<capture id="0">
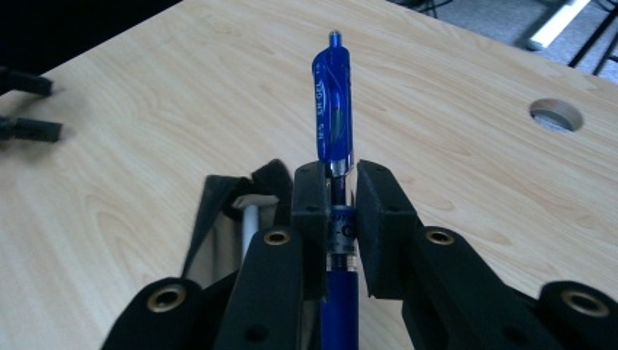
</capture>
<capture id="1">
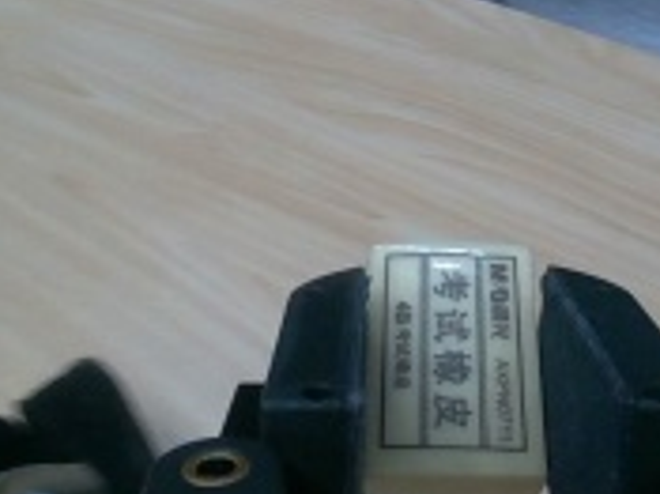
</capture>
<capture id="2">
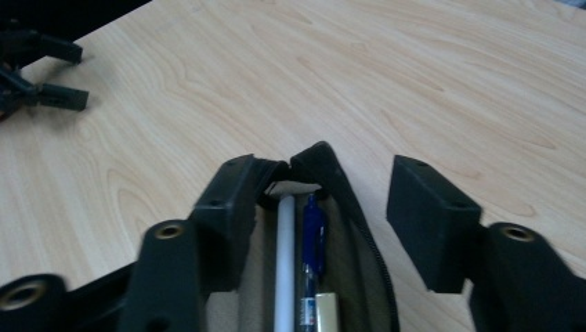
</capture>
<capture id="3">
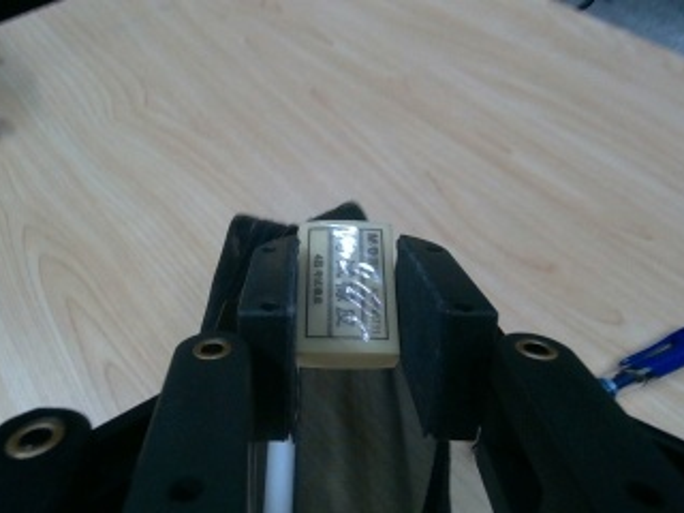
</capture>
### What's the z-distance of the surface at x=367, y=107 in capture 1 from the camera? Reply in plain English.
Close to 419 millimeters.

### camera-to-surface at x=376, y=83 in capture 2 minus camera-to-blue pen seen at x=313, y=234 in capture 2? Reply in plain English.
It's 84 millimeters farther away.

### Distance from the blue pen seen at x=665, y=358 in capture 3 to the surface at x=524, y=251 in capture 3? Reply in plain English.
Estimated: 85 millimeters.

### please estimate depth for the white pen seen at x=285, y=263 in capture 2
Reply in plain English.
That's 204 millimeters.

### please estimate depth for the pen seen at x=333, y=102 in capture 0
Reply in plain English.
Somewhere near 108 millimeters.

